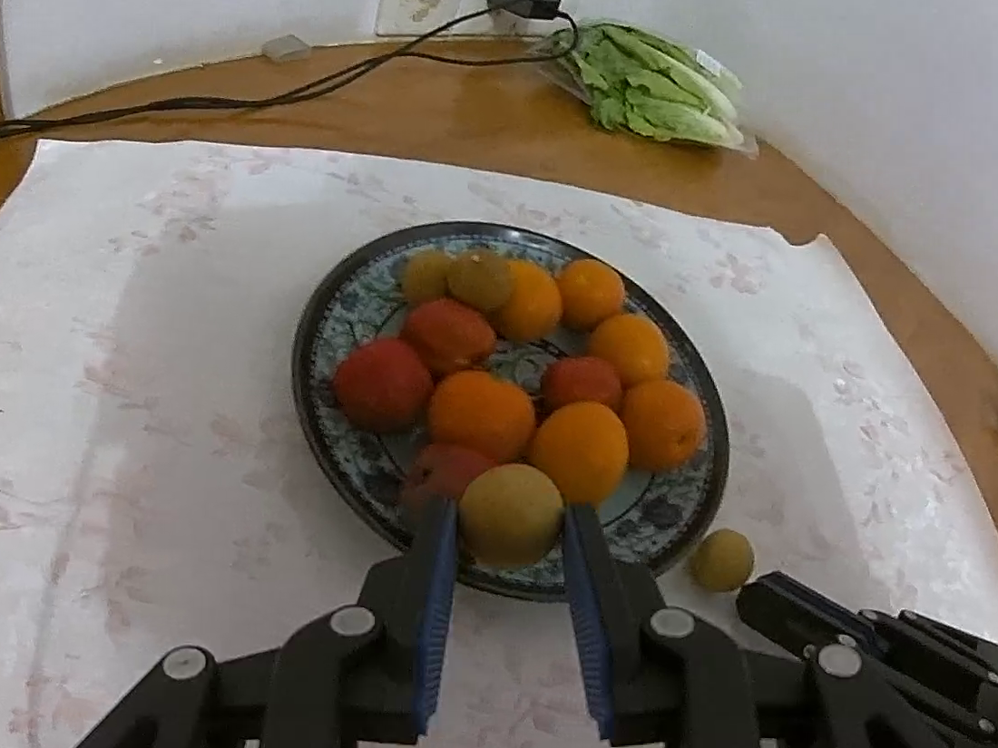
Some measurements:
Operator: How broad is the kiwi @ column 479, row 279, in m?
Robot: Around 0.026 metres, I'd say.
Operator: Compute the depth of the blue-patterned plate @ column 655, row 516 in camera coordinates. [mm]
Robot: The blue-patterned plate @ column 655, row 516 sits about 198 millimetres away.
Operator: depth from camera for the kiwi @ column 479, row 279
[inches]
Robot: Somewhere near 8.0 inches.
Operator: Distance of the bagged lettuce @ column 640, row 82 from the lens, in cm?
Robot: The bagged lettuce @ column 640, row 82 sits about 44.2 centimetres away.
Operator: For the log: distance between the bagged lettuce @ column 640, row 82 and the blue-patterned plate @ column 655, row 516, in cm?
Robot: It comes to 40.2 centimetres.
